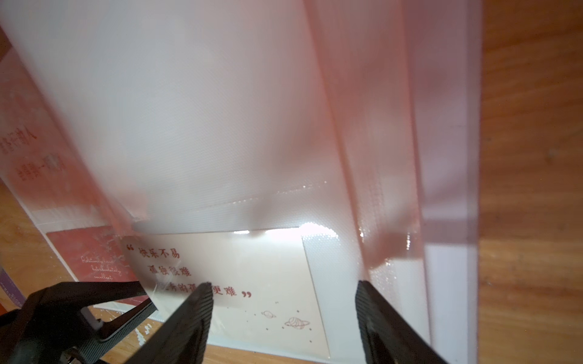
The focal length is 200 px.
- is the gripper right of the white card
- yes
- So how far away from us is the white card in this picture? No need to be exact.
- ~5 in
